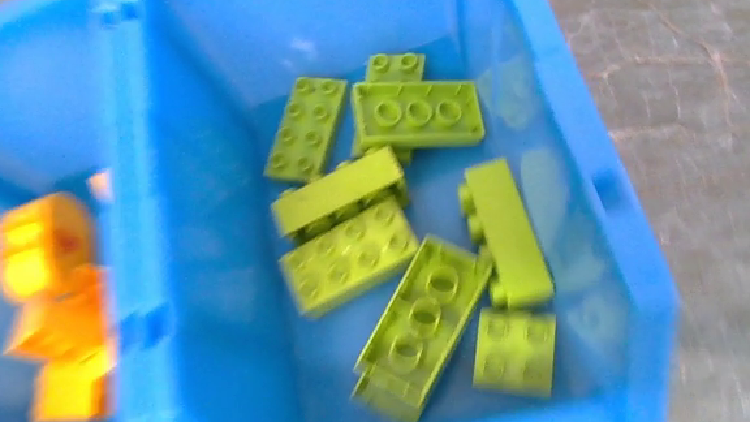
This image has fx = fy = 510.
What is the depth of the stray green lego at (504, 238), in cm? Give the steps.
Actual size ≈ 6.6 cm
Edge pixels: (480, 164), (526, 305)
Apparent size = √((526 - 480)² + (305 - 164)²) = 148 px
Depth = focal length × actual size / apparent size = 510 × 6.6 / 148 = 22.7 cm
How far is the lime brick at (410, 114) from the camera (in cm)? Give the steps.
Actual size ≈ 6.4 cm
Edge pixels: (355, 116), (480, 113)
Apparent size = √((480 - 355)² + (116 - 113)²) = 125 px
Depth = focal length × actual size / apparent size = 510 × 6.4 / 125 = 26.1 cm
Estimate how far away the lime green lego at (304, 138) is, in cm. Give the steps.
Actual size ≈ 6.2 cm
Edge pixels: (291, 180), (325, 78)
Apparent size = √((325 - 291)² + (180 - 78)²) = 108 px
Depth = focal length × actual size / apparent size = 510 × 6.2 / 108 = 29.3 cm
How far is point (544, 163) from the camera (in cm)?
17.3
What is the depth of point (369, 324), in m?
0.252
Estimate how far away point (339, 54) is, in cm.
28.3
